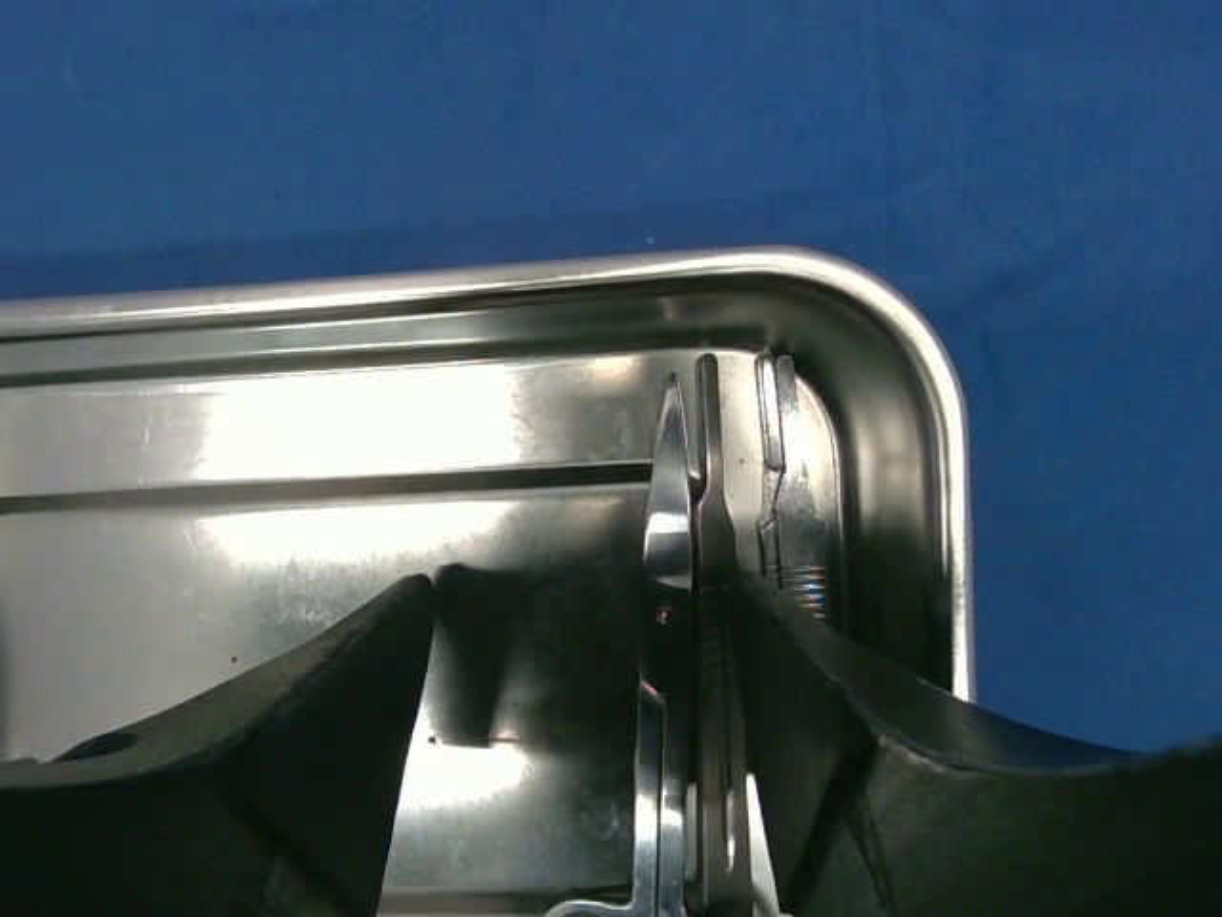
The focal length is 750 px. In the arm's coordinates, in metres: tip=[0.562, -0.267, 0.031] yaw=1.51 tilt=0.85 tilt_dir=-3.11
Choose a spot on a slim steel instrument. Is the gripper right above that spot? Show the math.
Slim steel instrument: at (688, 574)
Spot straight below the gripper: (585, 583)
Error right in the picture ≈ 0.021 m
Error up in the picture ≈ 0.005 m
Picture right, in the arm's axes = (cos(yaw), sin(yaw)) = (cos(1.51), sin(1.51)) = (0.061, 0.998)
Picture up, in the arm's axes = (-sin(yaw), cos(yaw)) = (-0.998, 0.061)
Move = error right * picture right + error up * picture up = 0.021 * (0.061, 0.998) + 0.005 * (-0.998, 0.061) = (-0.004, 0.021) m
Goal = tip + move = (0.562, -0.267) + (-0.004, 0.021) = (0.558, -0.246) m
Distance to move = sqrt((-0.004)^2 + 0.021^2) = 0.021 m
Lined up (within 0.02 m)? 0.021 >= 0.02, so no
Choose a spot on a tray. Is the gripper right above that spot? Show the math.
Tray: at (287, 478)
Spot straight below the gripper: (585, 583)
Error right in the picture ≈ -0.064 m
Error up in the picture ≈ 0.021 m
Picture right, in the arm's axes = (cos(yaw), sin(yaw)) = (cos(1.51), sin(1.51)) = (0.061, 0.998)
Picture up, in the arm's axes = (-sin(yaw), cos(yaw)) = (-0.998, 0.061)
Move = error right * picture right + error up * picture up = -0.064 * (0.061, 0.998) + 0.021 * (-0.998, 0.061) = (-0.025, -0.063) m
Goal = tip + move = (0.562, -0.267) + (-0.025, -0.063) = (0.537, -0.330) m
Distance to move = sqrt((-0.025)^2 + (-0.063)^2) = 0.068 m
Lined up (within 0.02 m)? 0.068 >= 0.02, so no
